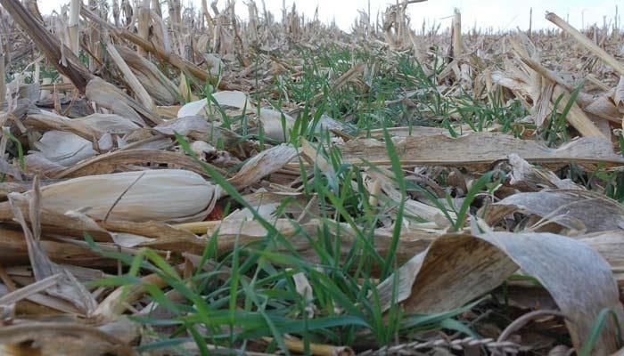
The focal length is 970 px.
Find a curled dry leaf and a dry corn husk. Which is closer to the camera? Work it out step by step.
Curled dry leaf: pixel (42, 260), depth ≈ 99.1 cm
Dry corn husk: pixel (220, 100), depth ≈ 169.9 cm
Comparison: 99.1 < 169.9
Answer: curled dry leaf
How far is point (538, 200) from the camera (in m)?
1.139
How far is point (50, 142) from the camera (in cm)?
142.4
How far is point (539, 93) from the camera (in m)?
1.640
